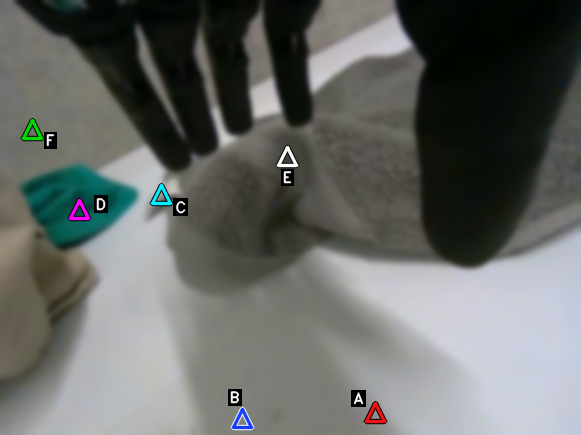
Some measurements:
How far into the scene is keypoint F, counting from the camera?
55.4 centimeters
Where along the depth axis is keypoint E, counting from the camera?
20.4 centimeters
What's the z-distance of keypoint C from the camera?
38.5 centimeters
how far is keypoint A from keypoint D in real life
35.7 centimeters
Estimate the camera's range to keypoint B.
15.2 centimeters
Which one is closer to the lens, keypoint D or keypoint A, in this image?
Keypoint A
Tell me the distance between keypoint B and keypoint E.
13.3 centimeters
